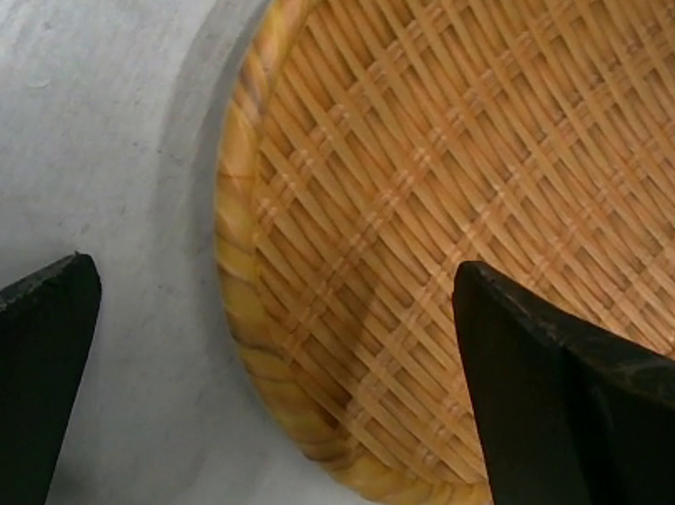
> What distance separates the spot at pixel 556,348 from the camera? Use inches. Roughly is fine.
4
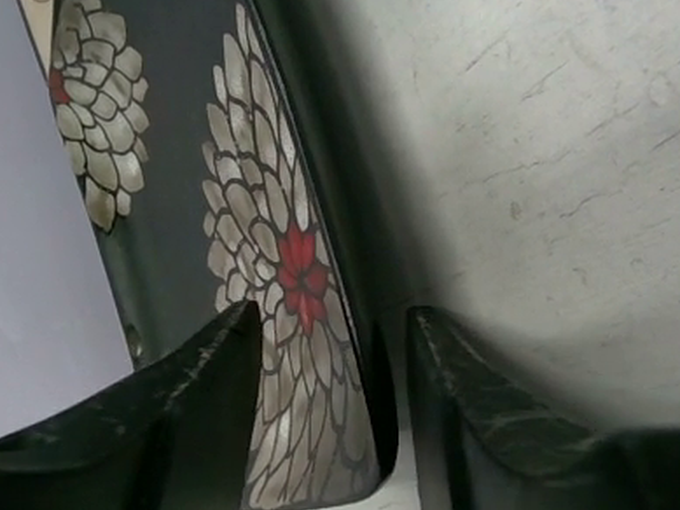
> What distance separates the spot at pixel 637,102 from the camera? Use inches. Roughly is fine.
4
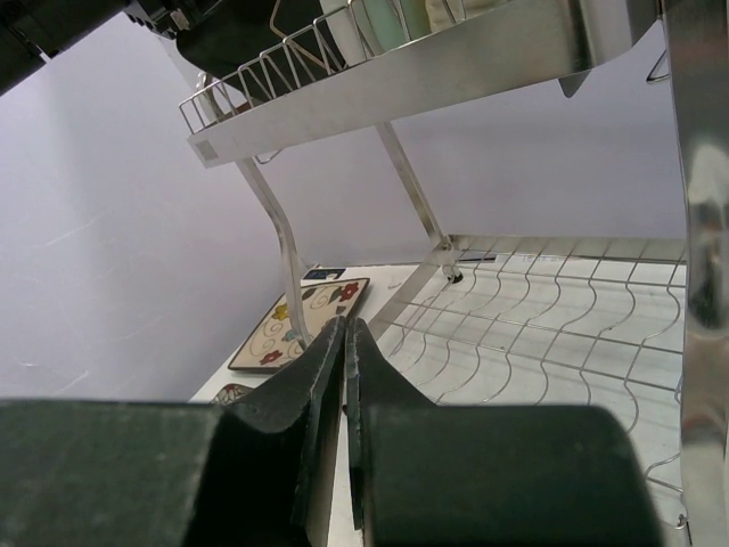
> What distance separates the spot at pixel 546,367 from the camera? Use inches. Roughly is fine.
19
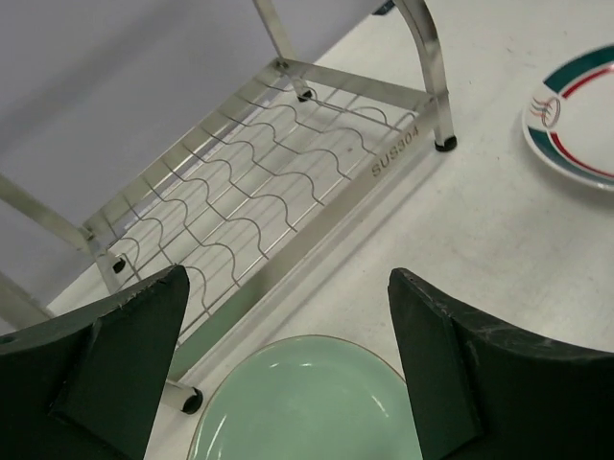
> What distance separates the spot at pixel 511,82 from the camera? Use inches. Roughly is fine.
17
